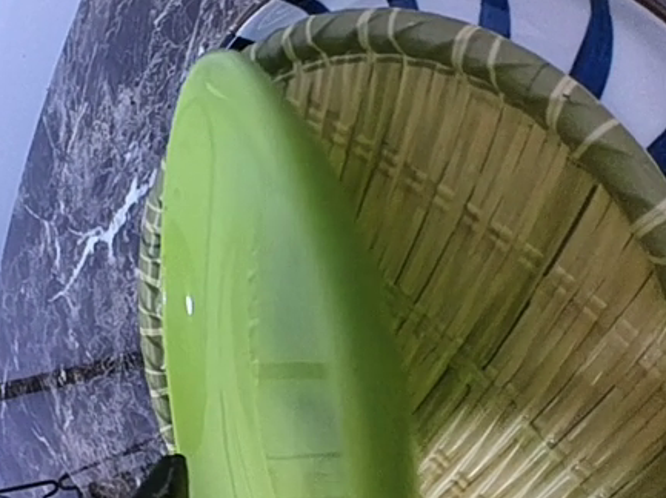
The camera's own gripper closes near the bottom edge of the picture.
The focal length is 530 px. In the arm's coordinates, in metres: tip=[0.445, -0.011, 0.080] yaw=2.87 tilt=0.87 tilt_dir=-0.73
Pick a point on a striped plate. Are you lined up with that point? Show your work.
Striped plate: pixel (576, 3)
Spot straight below the gripper: (453, 376)
Error right in the picture: about 0.040 m
Error up in the picture: about 0.091 m
Picture right, in the arm's axes = (cos(yaw), sin(yaw)) = (cos(2.87), sin(2.87)) = (-0.963, 0.268)
Picture up, in the arm's axes = (-sin(yaw), cos(yaw)) = (-0.268, -0.963)
Move = error right * picture right + error up * picture up = 0.040 * (-0.963, 0.268) + 0.091 * (-0.268, -0.963) = (-0.063, -0.077) m
New position = tip + move = (0.445, -0.011) + (-0.063, -0.077) = (0.382, -0.088) m
Distance to move = sqrt((-0.063)^2 + (-0.077)^2) = 0.099 m
Lined up (within 0.02 m)? 0.099 >= 0.02, so no
